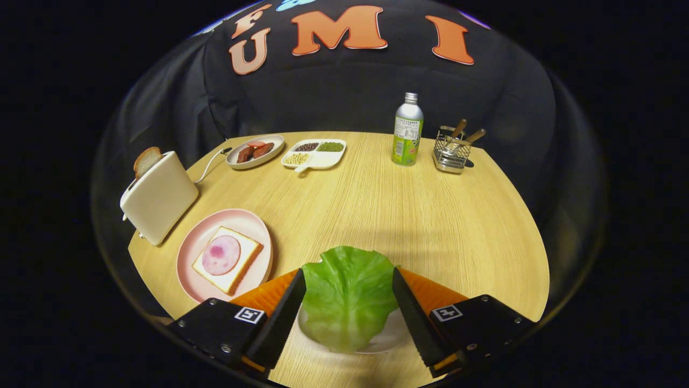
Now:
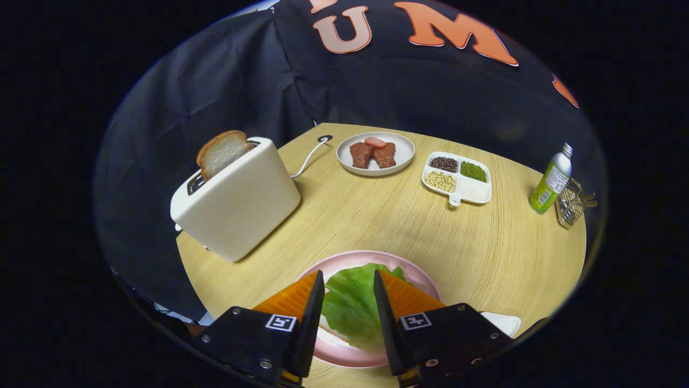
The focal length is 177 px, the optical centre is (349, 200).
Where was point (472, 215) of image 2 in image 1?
[320, 177]
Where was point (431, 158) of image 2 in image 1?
[297, 145]
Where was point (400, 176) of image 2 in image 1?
[270, 164]
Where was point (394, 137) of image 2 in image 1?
[274, 138]
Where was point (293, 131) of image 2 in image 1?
[209, 150]
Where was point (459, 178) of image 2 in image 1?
[314, 154]
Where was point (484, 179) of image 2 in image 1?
[339, 150]
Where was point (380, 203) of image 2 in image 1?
[248, 184]
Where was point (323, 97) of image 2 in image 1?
[233, 116]
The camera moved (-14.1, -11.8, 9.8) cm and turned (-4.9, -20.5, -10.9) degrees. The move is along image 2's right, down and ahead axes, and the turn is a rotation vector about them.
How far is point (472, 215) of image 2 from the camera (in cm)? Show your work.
In image 1: (320, 177)
Lens distortion: too large to triangulate
Depth by eye ≈ 26.9 cm
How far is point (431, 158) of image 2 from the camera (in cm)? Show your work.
In image 1: (297, 145)
Lens distortion: too large to triangulate
Depth by eye ≈ 38.7 cm
